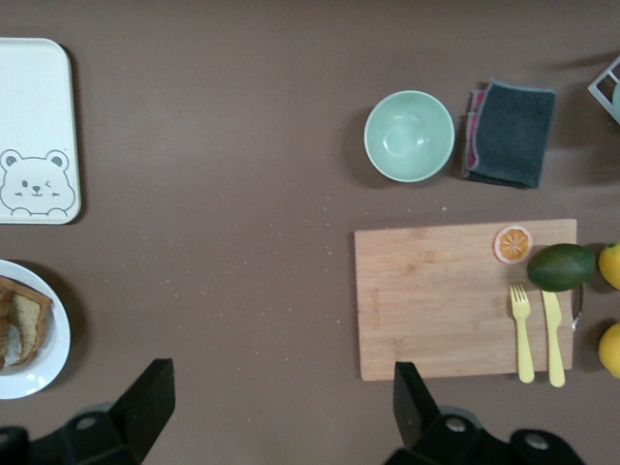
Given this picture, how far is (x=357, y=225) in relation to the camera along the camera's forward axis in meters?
0.570

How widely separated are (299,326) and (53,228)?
1.361ft

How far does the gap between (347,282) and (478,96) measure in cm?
33.1

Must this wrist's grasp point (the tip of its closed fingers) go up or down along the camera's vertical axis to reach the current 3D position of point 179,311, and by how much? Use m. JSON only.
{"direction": "down", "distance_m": 0.063}

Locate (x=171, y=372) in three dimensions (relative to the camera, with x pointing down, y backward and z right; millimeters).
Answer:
(56, -151, -57)

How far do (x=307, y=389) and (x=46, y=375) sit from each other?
413mm

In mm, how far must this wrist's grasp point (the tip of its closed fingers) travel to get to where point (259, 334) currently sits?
450

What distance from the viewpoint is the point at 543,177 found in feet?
1.822

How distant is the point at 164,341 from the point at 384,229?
0.393 m

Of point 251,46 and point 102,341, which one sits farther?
point 102,341

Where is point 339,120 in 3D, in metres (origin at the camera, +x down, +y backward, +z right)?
(-0.167, -0.550, 0.040)

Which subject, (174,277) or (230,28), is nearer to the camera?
(230,28)

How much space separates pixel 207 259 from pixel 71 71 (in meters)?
0.341

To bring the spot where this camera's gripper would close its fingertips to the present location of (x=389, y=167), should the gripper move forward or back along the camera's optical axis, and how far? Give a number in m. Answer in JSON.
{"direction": "forward", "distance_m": 0.368}

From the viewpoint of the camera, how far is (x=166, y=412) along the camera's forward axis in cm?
14.3

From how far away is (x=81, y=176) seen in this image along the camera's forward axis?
568 millimetres

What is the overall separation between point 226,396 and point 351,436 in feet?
0.711

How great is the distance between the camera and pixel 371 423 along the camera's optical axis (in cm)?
61.3

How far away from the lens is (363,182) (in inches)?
22.10

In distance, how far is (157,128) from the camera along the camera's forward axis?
55.6 centimetres

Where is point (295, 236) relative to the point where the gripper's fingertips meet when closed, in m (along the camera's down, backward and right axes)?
(-0.056, -0.410, -0.014)

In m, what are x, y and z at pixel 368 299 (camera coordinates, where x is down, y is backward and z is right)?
(0.100, -0.570, 0.085)

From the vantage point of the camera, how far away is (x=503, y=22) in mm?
528

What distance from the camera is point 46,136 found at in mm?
556
